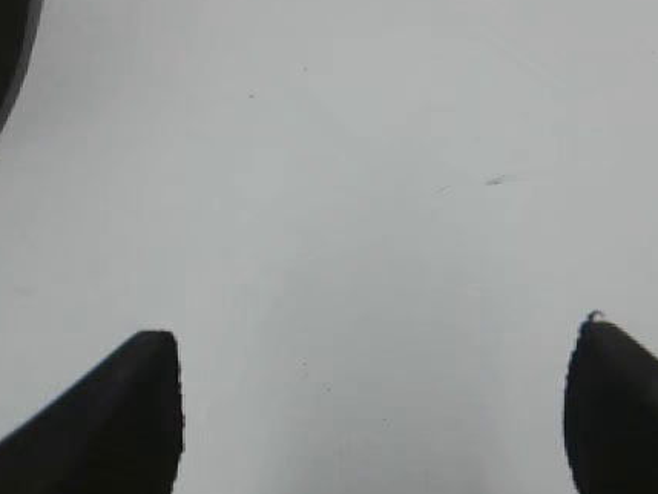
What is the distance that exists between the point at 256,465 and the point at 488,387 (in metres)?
0.111

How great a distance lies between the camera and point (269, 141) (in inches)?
16.78

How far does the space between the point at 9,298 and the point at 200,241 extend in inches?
3.58

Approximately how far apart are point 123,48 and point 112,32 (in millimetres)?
14

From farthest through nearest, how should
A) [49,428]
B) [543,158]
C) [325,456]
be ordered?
1. [543,158]
2. [325,456]
3. [49,428]

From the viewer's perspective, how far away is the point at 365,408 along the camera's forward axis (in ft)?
1.135

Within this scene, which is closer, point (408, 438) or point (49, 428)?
point (49, 428)

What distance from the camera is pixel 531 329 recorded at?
0.368m

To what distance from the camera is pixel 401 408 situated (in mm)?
346

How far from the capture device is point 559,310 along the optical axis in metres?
0.374

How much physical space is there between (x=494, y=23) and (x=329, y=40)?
110 millimetres

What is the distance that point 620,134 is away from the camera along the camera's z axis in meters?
0.436

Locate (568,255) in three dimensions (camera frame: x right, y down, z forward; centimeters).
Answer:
(12.7, 0.5, 39.1)

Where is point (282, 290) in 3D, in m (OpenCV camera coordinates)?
(-0.023, 0.022, 0.377)

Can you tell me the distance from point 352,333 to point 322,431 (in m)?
0.050

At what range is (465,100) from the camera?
44.7 cm

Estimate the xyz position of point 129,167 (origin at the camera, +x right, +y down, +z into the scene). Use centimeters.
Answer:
(-10.7, -4.3, 41.4)

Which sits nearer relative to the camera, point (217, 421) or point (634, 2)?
point (217, 421)

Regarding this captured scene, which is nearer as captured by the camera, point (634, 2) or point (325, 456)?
point (325, 456)

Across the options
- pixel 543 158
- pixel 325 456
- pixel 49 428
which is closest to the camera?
pixel 49 428

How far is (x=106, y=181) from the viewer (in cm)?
40.9

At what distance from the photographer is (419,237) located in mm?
395

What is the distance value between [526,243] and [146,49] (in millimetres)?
252
